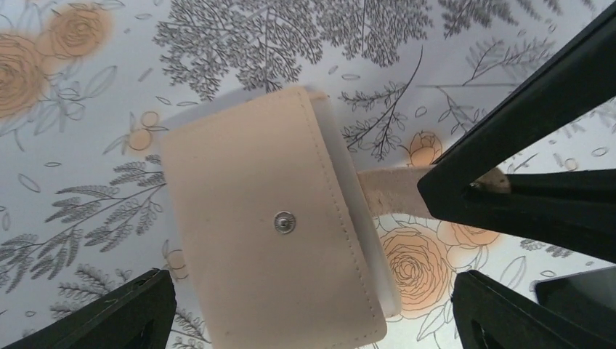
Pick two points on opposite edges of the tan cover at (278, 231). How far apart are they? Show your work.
Actual size ≈ 7.0 cm
Edges: (187, 262), (347, 209)
Size in pixels = √((347 − 187)² + (262 − 209)²) = 169 px
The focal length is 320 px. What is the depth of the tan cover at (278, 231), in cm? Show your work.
Distance from the camera = focal length × actual size / size in pixels = 320 × 7.0 / 169 = 13.3 cm
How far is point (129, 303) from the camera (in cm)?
7.3
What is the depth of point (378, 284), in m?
0.13
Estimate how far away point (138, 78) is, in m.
0.16
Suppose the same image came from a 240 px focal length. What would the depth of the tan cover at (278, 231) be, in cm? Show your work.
Distance from the camera = focal length × actual size / size in pixels = 240 × 7.0 / 169 = 9.9 cm
